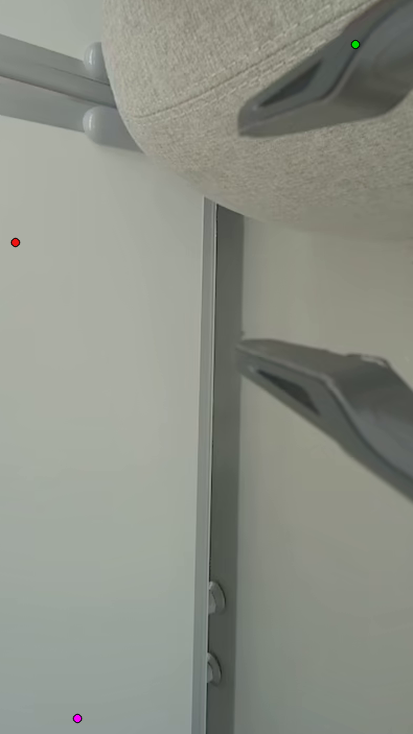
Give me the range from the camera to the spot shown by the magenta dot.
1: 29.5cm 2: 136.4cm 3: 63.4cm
3
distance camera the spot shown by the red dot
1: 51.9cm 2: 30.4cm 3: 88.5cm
1
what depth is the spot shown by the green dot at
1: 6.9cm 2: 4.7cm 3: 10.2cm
1
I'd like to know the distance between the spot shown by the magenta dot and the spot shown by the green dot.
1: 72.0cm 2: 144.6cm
1
